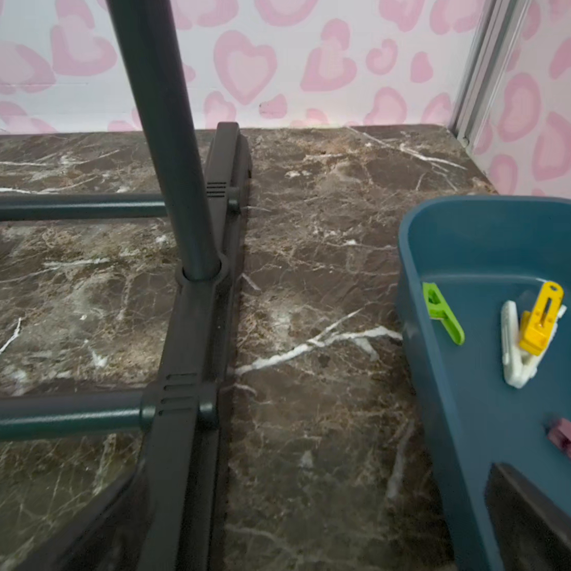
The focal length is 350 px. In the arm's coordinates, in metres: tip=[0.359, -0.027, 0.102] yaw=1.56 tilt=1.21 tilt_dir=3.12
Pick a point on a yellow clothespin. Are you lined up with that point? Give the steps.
Yellow clothespin: pixel (537, 323)
Spot straight below the gripper: (313, 522)
Error right in the picture: about 0.134 m
Error up in the picture: about 0.091 m
Picture right, in the arm's axes = (cos(yaw), sin(yaw)) = (cos(1.56), sin(1.56)) = (0.011, 1.000)
Picture up, in the arm's axes = (-sin(yaw), cos(yaw)) = (-1.000, 0.011)
Move = error right * picture right + error up * picture up = 0.134 * (0.011, 1.000) + 0.091 * (-1.000, 0.011) = (-0.090, 0.135) m
Goal = tip + move = (0.359, -0.027) + (-0.090, 0.135) = (0.269, 0.108) m
Length of the move = sqrt((-0.090)^2 + 0.135^2) = 0.162 m
Lined up (within 0.02 m)? 0.162 >= 0.02, so no
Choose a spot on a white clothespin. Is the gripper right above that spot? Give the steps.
White clothespin: pixel (519, 362)
Spot straight below the gripper: (313, 522)
Error right in the picture: about 0.124 m
Error up in the picture: about 0.075 m
Picture right, in the arm's axes = (cos(yaw), sin(yaw)) = (cos(1.56), sin(1.56)) = (0.011, 1.000)
Picture up, in the arm's axes = (-sin(yaw), cos(yaw)) = (-1.000, 0.011)
Move = error right * picture right + error up * picture up = 0.124 * (0.011, 1.000) + 0.075 * (-1.000, 0.011) = (-0.074, 0.125) m
Goal = tip + move = (0.359, -0.027) + (-0.074, 0.125) = (0.285, 0.098) m
Length of the move = sqrt((-0.074)^2 + 0.125^2) = 0.145 m
Lined up (within 0.02 m)? 0.145 >= 0.02, so no
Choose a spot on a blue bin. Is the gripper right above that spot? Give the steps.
Blue bin: pixel (485, 237)
Spot straight below the gripper: (313, 522)
Error right in the picture: about 0.122 m
Error up in the picture: about 0.157 m
Picture right, in the arm's axes = (cos(yaw), sin(yaw)) = (cos(1.56), sin(1.56)) = (0.011, 1.000)
Picture up, in the arm's axes = (-sin(yaw), cos(yaw)) = (-1.000, 0.011)
Move = error right * picture right + error up * picture up = 0.122 * (0.011, 1.000) + 0.157 * (-1.000, 0.011) = (-0.156, 0.124) m
Goal = tip + move = (0.359, -0.027) + (-0.156, 0.124) = (0.203, 0.097) m
Length of the move = sqrt((-0.156)^2 + 0.124^2) = 0.199 m
Lined up (within 0.02 m)? 0.199 >= 0.02, so no
